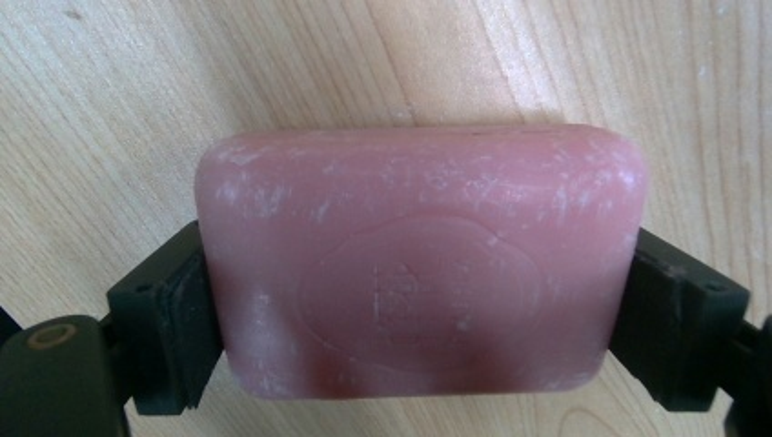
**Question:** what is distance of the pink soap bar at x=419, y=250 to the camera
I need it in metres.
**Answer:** approx. 0.063 metres

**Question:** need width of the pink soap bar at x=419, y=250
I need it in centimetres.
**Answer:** approx. 4.8 centimetres

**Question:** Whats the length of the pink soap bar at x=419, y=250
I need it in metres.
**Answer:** approx. 0.072 metres

